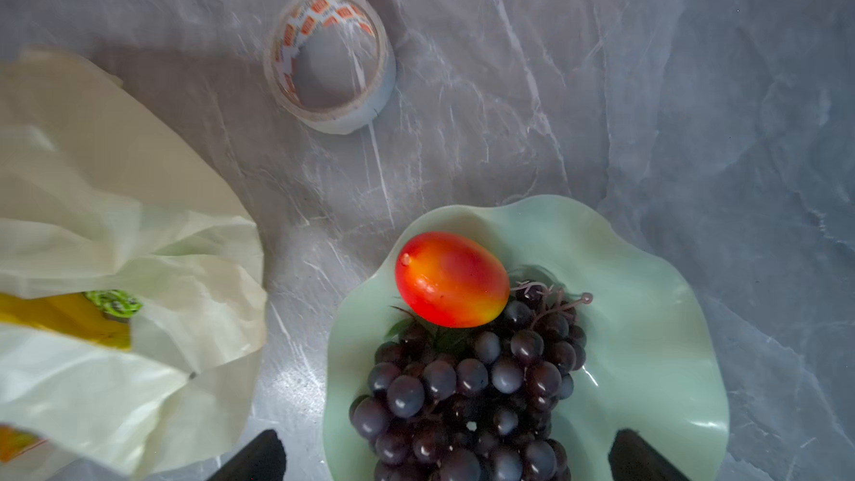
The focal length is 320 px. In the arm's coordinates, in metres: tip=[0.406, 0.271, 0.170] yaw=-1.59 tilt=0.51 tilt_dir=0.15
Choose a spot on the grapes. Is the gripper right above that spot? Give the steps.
Grapes: pixel (450, 432)
Going straight down, the gripper lands at: (462, 365)
Offset right in the image ≈ -0.006 m
Offset up in the image ≈ -0.035 m
Image right, in the arm's axes = (cos(yaw), sin(yaw)) = (cos(-1.59), sin(-1.59)) = (-0.019, -1.000)
Image up, in the arm's axes = (-sin(yaw), cos(yaw)) = (1.000, -0.019)
Move = offset right × image right + offset up × image up = -0.006 × (-0.019, -1.000) + (-0.035) × (1.000, -0.019) = (-0.035, 0.007) m
Target = tip + move = (0.406, 0.271) + (-0.035, 0.007) = (0.371, 0.278) m
Length of the move = √((-0.035)² + 0.007²) = 0.036 m
Lined up (within 0.02 m)? 0.036 ≥ 0.02, so no
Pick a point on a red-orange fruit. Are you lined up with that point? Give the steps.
Red-orange fruit: pixel (453, 280)
Going straight down, the gripper lands at: (462, 365)
Offset right in the image ≈ -0.003 m
Offset up in the image ≈ 0.044 m
Image right, in the arm's axes = (cos(yaw), sin(yaw)) = (cos(-1.59), sin(-1.59)) = (-0.019, -1.000)
Image up, in the arm's axes = (-sin(yaw), cos(yaw)) = (1.000, -0.019)
Move = offset right × image right + offset up × image up = -0.003 × (-0.019, -1.000) + 0.044 × (1.000, -0.019) = (0.044, 0.002) m
Target = tip + move = (0.406, 0.271) + (0.044, 0.002) = (0.450, 0.273) m
Length of the move = √(0.044² + 0.002²) = 0.044 m
Lined up (within 0.02 m)? 0.044 ≥ 0.02, so no
